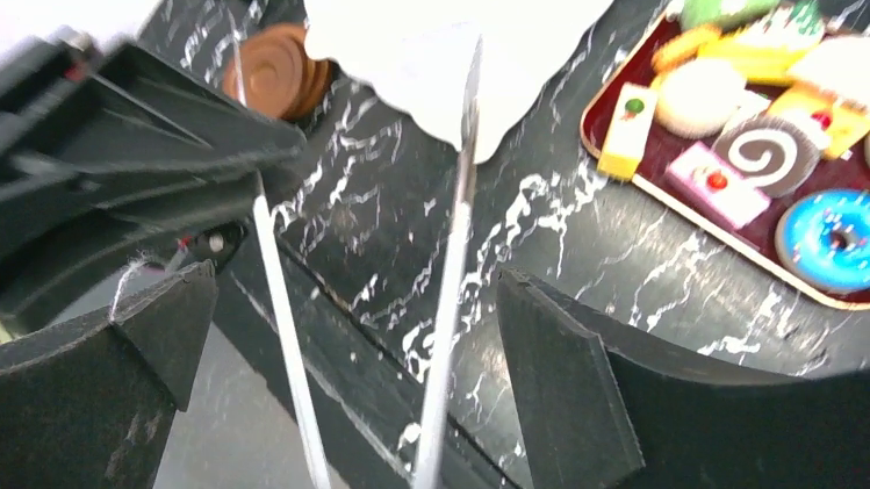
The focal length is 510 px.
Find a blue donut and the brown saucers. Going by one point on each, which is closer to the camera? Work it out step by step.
Blue donut: pixel (828, 236), depth ≈ 34.0 cm
Brown saucers: pixel (273, 70), depth ≈ 55.7 cm
Comparison: 34.0 < 55.7
Answer: blue donut
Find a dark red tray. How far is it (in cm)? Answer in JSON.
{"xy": [596, 127], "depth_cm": 43.6}
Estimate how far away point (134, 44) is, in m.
0.193
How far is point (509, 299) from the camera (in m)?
0.134
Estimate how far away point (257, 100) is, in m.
0.561
